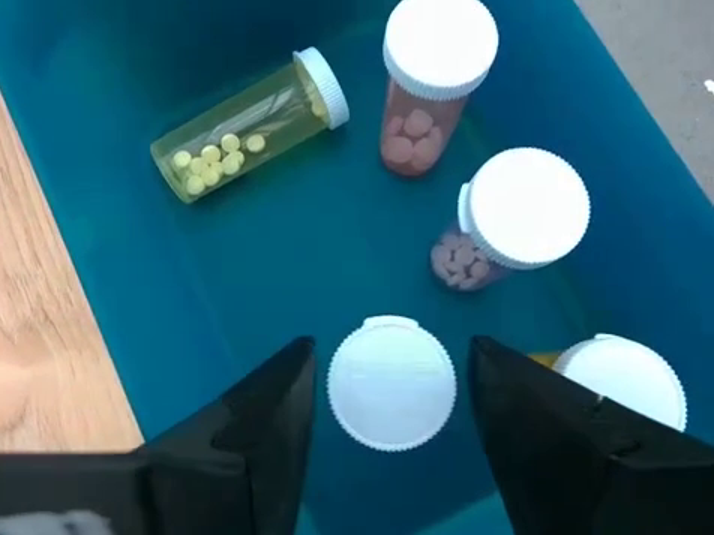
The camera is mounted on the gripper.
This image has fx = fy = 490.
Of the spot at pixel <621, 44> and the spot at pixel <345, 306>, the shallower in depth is the spot at pixel <345, 306>.
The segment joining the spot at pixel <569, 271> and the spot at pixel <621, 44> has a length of 123cm.
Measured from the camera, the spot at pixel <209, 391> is 13cm away.
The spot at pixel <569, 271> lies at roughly 16cm from the camera.
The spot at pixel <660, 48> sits 113cm from the camera.
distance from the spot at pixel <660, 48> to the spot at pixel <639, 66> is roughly 7cm
